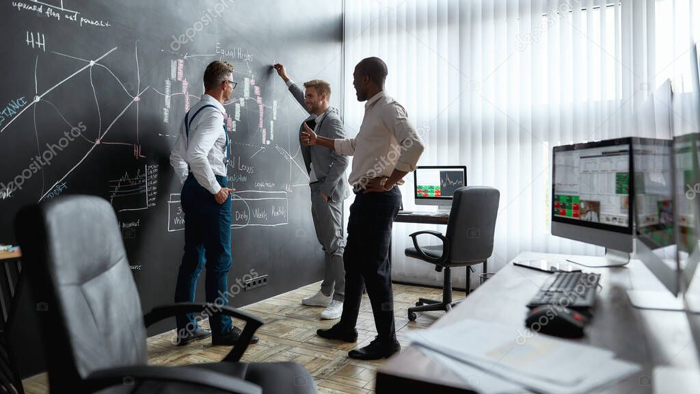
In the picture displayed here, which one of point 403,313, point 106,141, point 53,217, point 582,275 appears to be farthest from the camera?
point 403,313

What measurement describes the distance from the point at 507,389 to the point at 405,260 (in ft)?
12.3

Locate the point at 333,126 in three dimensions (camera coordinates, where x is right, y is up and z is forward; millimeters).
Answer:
(-112, 490, 3197)

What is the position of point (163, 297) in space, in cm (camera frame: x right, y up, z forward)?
(-114, -61, 280)

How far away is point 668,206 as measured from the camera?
1.06 m

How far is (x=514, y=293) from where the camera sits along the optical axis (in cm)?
122

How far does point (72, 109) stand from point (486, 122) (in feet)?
10.2

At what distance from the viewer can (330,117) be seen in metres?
3.21

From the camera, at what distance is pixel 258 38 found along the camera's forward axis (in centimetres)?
352

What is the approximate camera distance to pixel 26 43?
2.11 meters

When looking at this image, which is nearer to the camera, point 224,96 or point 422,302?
point 224,96

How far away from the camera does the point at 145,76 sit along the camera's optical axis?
267 centimetres

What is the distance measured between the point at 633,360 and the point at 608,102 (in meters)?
3.37

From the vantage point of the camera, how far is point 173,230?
2.86 meters

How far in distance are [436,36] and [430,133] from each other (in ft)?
2.92

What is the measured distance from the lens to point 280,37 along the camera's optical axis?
12.4ft

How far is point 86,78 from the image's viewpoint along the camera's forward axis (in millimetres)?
2365

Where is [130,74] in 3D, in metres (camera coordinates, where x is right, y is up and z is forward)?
(-1.24, 0.69, 2.58)

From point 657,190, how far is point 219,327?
2256 mm

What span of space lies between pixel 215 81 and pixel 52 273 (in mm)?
1958

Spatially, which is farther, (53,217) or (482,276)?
(482,276)

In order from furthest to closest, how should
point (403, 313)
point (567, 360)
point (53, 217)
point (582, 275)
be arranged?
1. point (403, 313)
2. point (582, 275)
3. point (53, 217)
4. point (567, 360)
